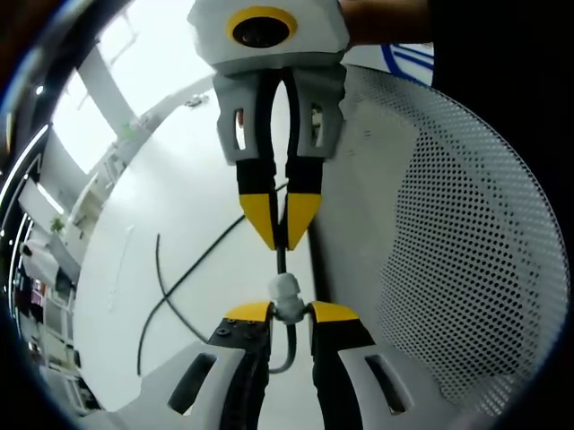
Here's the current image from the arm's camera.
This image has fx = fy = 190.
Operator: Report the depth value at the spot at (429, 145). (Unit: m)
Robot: 0.105 m
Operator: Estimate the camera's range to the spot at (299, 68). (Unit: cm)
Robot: 8.6 cm
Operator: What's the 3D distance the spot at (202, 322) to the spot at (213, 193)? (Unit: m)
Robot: 0.285 m
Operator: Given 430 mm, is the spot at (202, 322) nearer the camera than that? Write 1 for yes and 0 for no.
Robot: 1
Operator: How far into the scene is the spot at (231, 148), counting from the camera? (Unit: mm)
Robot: 111 mm
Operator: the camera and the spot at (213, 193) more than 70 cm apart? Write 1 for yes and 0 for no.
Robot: 0
